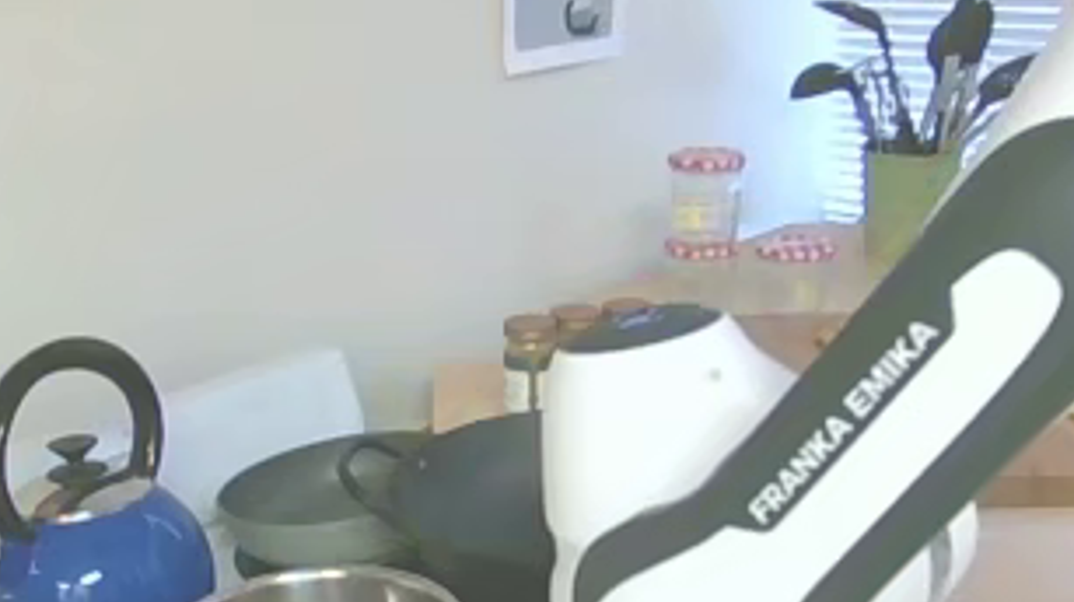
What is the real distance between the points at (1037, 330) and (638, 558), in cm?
14.5
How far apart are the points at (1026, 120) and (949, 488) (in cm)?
10.4
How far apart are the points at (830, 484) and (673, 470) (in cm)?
14.0
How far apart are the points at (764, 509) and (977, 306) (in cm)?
8.9
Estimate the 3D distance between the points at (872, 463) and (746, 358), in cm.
14.6
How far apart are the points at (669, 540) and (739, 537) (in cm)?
2.5
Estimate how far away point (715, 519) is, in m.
0.443
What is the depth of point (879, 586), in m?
0.421
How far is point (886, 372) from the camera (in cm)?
39.7
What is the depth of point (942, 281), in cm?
38.3
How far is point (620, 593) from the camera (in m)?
0.470
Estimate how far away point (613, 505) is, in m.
0.565
